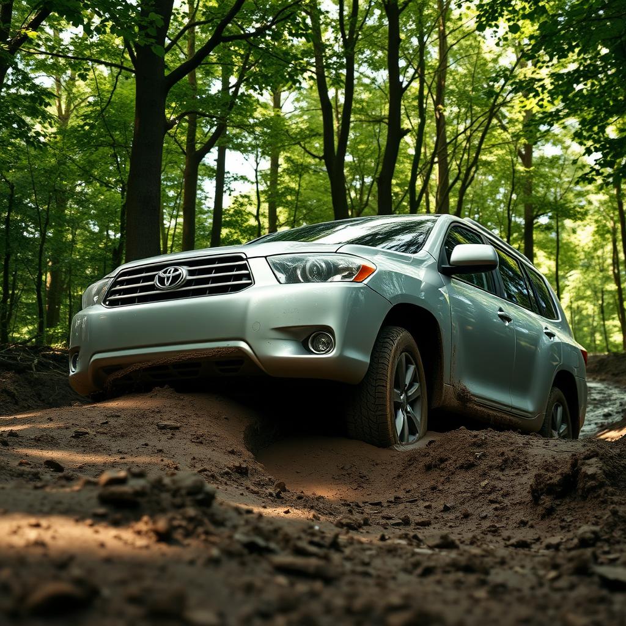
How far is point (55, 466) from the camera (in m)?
3.006
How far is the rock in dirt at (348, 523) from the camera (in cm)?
287.7
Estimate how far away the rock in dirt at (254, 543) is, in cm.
190.1
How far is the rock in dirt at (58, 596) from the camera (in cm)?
128.2
